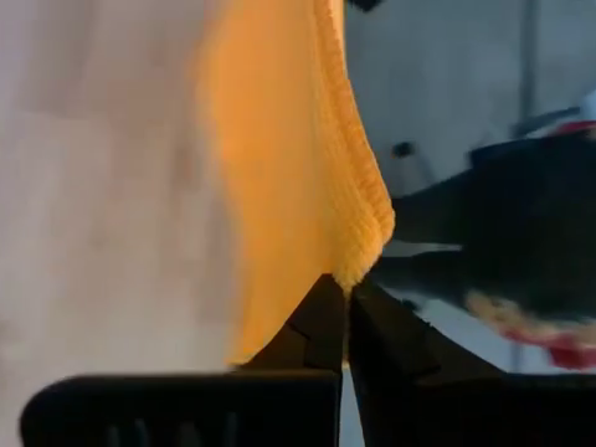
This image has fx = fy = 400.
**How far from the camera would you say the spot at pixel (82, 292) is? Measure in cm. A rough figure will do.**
37 cm

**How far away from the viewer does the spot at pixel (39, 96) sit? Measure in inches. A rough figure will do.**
14 in

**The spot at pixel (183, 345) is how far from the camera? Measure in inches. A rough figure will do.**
16 in

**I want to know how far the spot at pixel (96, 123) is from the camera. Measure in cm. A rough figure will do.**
39 cm

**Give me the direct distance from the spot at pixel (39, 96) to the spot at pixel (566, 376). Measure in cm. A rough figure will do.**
44 cm

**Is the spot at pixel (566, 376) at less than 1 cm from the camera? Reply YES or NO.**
NO

